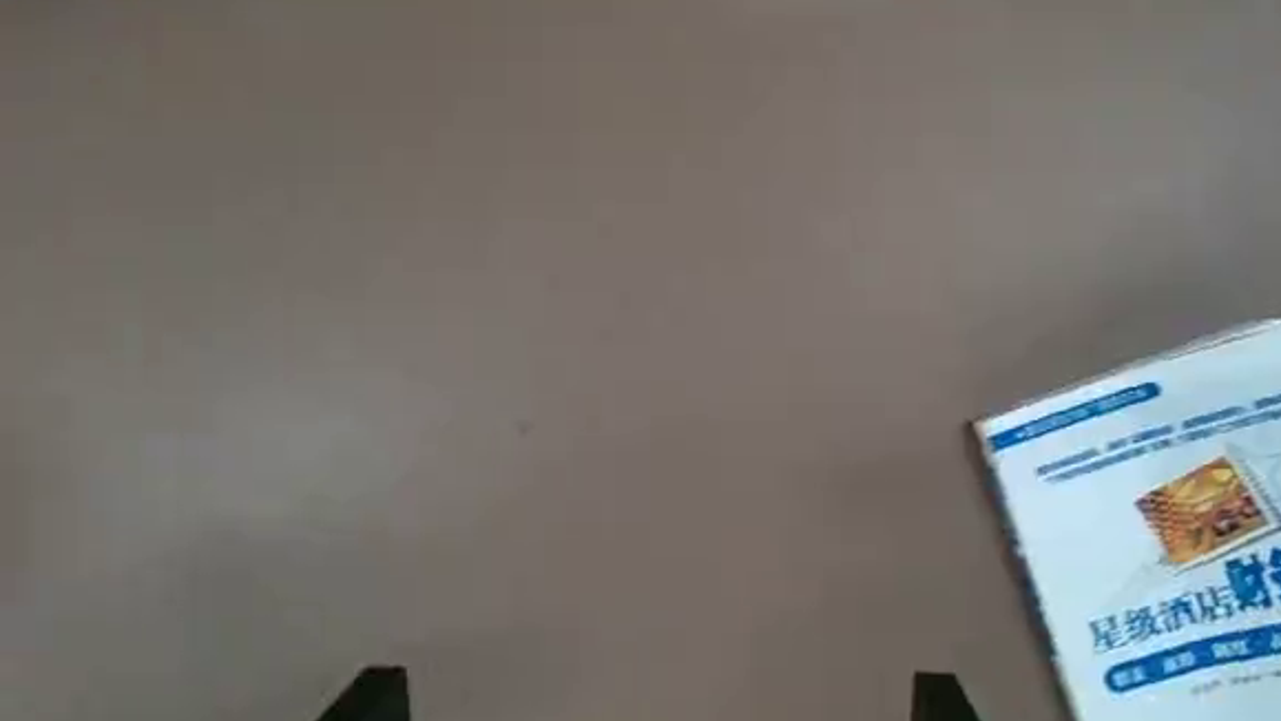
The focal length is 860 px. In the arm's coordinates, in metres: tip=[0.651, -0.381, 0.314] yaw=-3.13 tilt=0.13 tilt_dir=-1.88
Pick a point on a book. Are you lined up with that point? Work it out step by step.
Book: pixel (1198, 520)
Going straight down, the gripper lands at: (683, 496)
Error right in the picture ≈ 0.266 m
Error up in the picture ≈ -0.011 m
Picture right, in the arm's axes = (cos(yaw), sin(yaw)) = (cos(-3.13), sin(-3.13)) = (-1.000, -0.012)
Picture up, in the arm's axes = (-sin(yaw), cos(yaw)) = (0.012, -1.000)
Move = error right × picture right + error up × picture up = 0.266 × (-1.000, -0.012) + (-0.011) × (0.012, -1.000) = (-0.266, 0.008) m
Target = tip + move = (0.651, -0.381) + (-0.266, 0.008) = (0.385, -0.373) m
Distance to move = √((-0.266)² + 0.008²) = 0.266 m
Lined up (within 0.02 m)? 0.266 ≥ 0.02, so no
